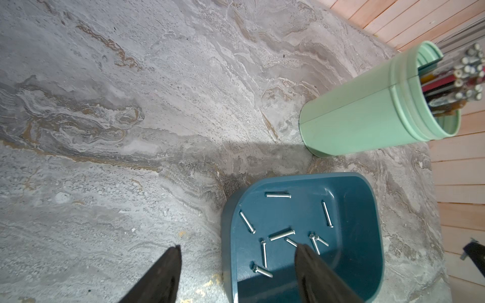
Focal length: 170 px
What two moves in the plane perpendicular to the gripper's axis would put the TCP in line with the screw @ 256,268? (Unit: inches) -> Go 1.0 in right and 5.5 in down.
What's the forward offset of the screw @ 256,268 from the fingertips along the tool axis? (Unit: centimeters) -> Roughly 7.5 cm.
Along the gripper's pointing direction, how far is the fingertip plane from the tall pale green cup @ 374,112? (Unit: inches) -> 5.1 in more.
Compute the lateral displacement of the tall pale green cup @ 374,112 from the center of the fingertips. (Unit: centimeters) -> Estimate: 15.6 cm right.
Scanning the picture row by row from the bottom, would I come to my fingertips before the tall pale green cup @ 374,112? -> Yes.
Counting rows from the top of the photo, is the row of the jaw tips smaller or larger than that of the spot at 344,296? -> The row number is smaller for the jaw tips.
